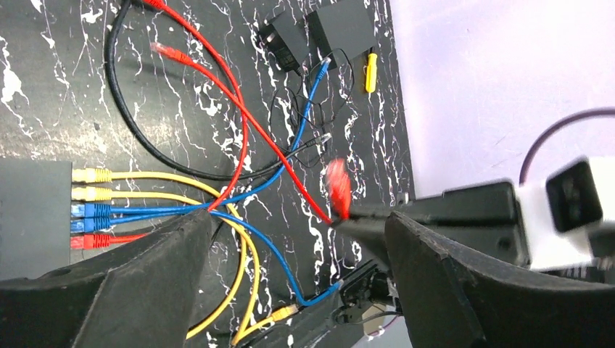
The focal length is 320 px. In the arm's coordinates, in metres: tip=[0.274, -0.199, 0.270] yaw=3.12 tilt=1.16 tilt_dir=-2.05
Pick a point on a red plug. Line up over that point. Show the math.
Red plug: pixel (338, 179)
Going straight down, the gripper lands at: (128, 208)
Offset right in the image ≈ 0.036 m
Offset up in the image ≈ 0.019 m
Image right, in the arm's axes = (cos(yaw), sin(yaw)) = (cos(3.12), sin(3.12)) = (-1.000, 0.022)
Image up, in the arm's axes = (-sin(yaw), cos(yaw)) = (-0.022, -1.000)
Move = offset right · image right + offset up · image up = 0.036 · (-1.000, 0.022) + 0.019 · (-0.022, -1.000) = (-0.036, -0.018) m
Target = tip + move = (0.274, -0.199) + (-0.036, -0.018) = (0.238, -0.217) m
Length of the move = √((-0.036)² + (-0.018)²) = 0.040 m
Lined up to begin with (within 0.02 m)? 0.040 ≥ 0.02, so no
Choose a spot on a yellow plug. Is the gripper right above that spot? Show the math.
Yellow plug: pixel (86, 175)
Going straight down, the gripper lands at: (128, 208)
Offset right in the image ≈ -0.039 m
Offset up in the image ≈ 0.031 m
Image right, in the arm's axes = (cos(yaw), sin(yaw)) = (cos(3.12), sin(3.12)) = (-1.000, 0.022)
Image up, in the arm's axes = (-sin(yaw), cos(yaw)) = (-0.022, -1.000)
Move = offset right · image right + offset up · image up = -0.039 · (-1.000, 0.022) + 0.031 · (-0.022, -1.000) = (0.038, -0.032) m
Target = tip + move = (0.274, -0.199) + (0.038, -0.032) = (0.312, -0.231) m
Length of the move = √(0.038² + (-0.032)²) = 0.050 m
Lined up (within 0.02 m)? 0.050 ≥ 0.02, so no
